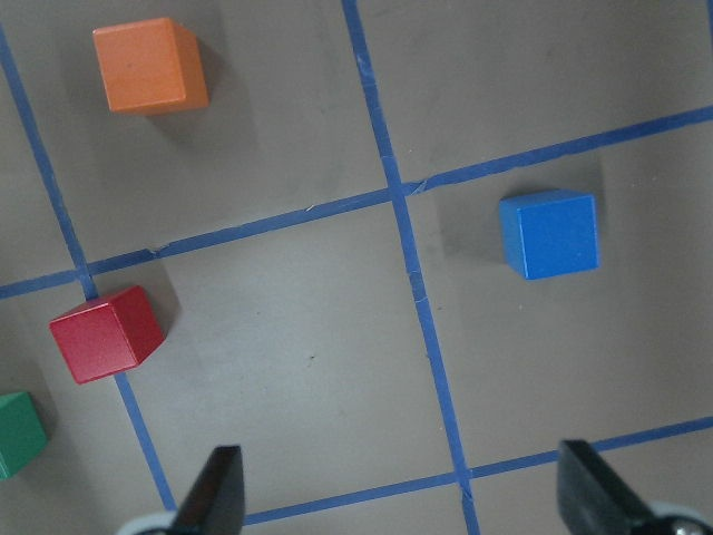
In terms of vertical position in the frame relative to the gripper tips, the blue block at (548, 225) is further up.
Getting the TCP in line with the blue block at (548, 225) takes 109 mm to the right and 69 mm up.
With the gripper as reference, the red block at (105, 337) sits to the left.
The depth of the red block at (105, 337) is 355 mm.
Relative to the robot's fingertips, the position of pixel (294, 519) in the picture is lower.
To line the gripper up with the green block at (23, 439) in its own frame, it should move 276 mm to the left and 99 mm down.
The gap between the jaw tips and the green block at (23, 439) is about 376 mm.
